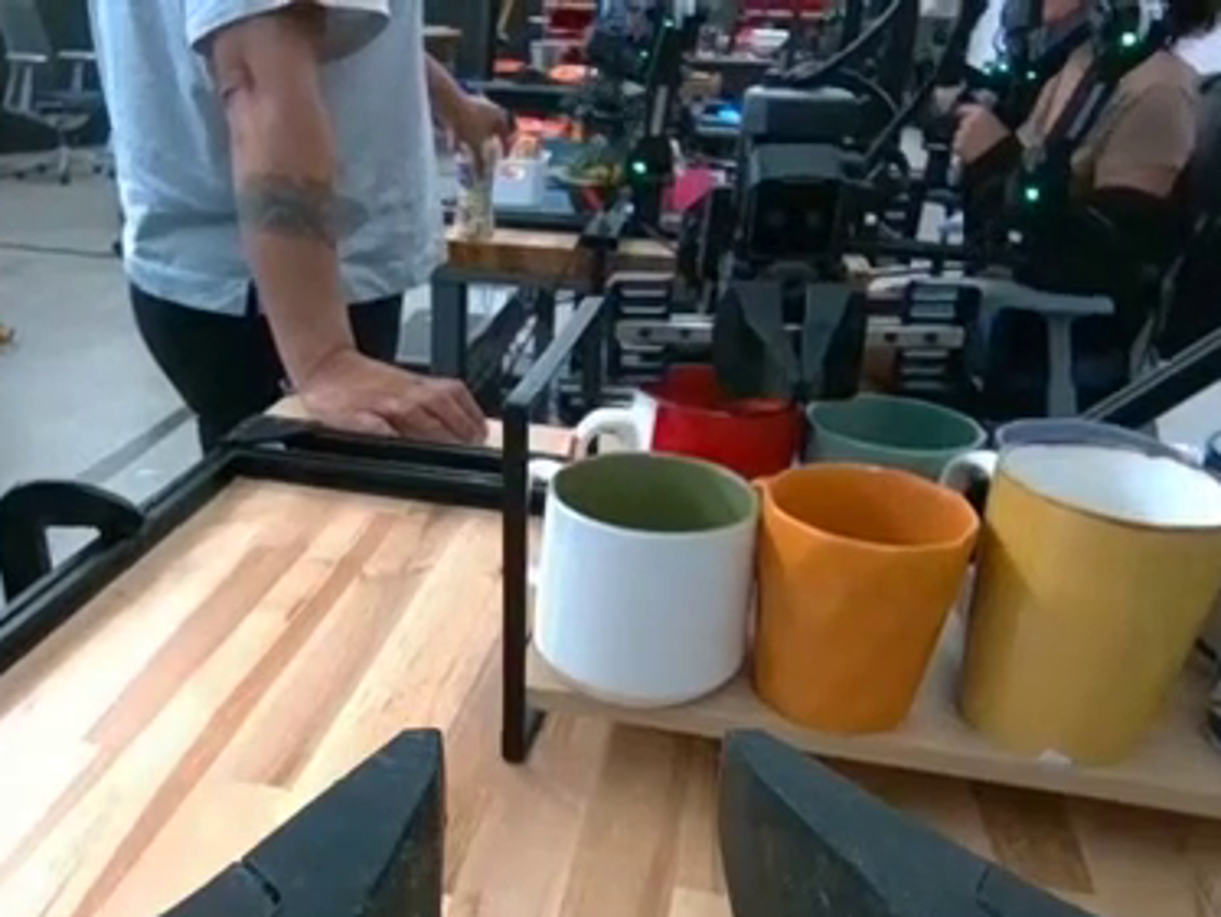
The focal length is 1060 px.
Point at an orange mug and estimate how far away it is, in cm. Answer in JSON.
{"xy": [873, 582], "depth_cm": 42.3}
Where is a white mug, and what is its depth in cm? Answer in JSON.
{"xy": [641, 572], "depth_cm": 44.5}
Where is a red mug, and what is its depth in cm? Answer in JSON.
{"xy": [683, 419], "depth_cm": 52.6}
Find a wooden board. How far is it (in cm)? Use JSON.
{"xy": [292, 634], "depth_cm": 62.0}
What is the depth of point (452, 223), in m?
1.89
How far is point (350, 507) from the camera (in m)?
0.78
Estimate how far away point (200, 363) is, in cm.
119.8
